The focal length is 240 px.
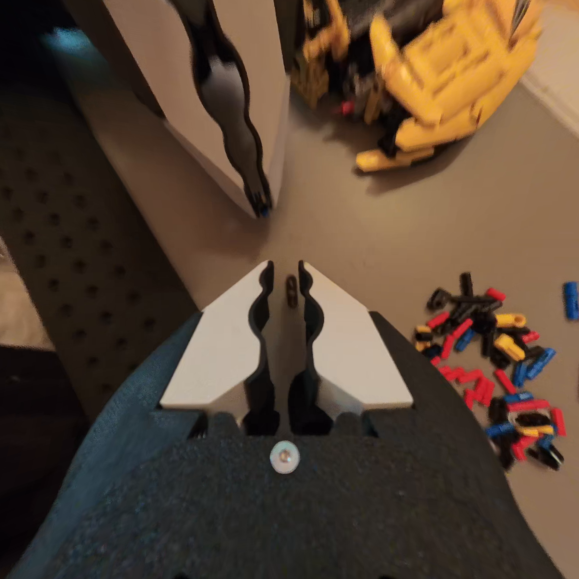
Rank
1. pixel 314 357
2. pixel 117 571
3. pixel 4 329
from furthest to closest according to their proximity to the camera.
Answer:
pixel 4 329 → pixel 314 357 → pixel 117 571

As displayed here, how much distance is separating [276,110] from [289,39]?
2.6cm

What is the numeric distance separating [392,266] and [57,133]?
0.275m

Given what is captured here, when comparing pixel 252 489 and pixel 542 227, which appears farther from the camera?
pixel 542 227

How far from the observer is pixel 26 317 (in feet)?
0.640

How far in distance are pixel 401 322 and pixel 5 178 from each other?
31.8 cm

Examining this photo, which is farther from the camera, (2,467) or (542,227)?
(542,227)

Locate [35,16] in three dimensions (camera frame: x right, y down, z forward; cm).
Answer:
(-20.5, -22.0, 19.6)

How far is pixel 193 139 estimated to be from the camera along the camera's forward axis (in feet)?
0.394

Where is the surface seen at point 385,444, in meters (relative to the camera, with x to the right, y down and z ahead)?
(0.020, 0.033, 0.051)

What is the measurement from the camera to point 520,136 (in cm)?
17.4

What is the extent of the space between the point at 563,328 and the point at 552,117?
0.487 feet

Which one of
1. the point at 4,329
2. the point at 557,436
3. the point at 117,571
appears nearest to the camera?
the point at 117,571

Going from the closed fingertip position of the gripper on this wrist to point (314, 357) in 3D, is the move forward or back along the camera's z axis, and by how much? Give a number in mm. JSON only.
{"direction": "back", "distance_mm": 76}

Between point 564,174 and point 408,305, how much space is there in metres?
0.140

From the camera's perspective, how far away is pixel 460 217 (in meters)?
0.173

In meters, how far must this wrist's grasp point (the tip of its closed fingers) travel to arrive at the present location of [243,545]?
0.127

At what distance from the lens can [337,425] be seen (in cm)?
5.8

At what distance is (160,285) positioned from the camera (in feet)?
0.571

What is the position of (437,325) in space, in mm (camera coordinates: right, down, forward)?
(101, 25, 165)

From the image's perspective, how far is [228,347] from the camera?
0.079 metres

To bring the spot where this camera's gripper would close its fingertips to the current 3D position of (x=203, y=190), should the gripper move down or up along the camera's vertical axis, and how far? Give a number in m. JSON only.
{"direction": "up", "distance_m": 0.064}

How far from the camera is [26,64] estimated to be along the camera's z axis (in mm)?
200

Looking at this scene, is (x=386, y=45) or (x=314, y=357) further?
(x=386, y=45)

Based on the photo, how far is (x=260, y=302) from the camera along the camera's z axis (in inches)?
3.98

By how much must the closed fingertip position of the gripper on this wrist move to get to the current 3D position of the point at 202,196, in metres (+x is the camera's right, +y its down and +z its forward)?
(-0.069, -0.059, 0.042)
